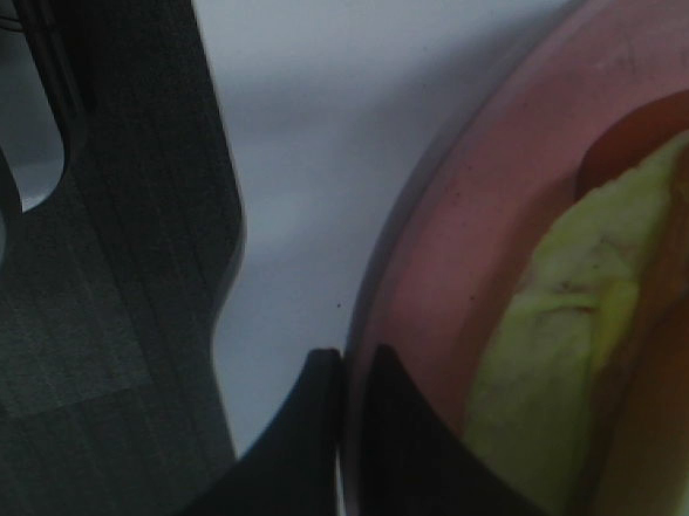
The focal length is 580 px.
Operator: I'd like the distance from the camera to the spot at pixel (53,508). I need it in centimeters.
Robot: 114.8 cm.
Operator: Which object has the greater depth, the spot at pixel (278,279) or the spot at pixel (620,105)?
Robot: The spot at pixel (278,279).
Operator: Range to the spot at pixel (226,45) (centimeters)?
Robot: 18.7 cm.
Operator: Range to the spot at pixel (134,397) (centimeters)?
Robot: 107.4 cm.
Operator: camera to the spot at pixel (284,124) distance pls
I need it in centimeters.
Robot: 20.2 cm.
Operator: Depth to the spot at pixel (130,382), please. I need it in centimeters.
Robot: 105.9 cm.
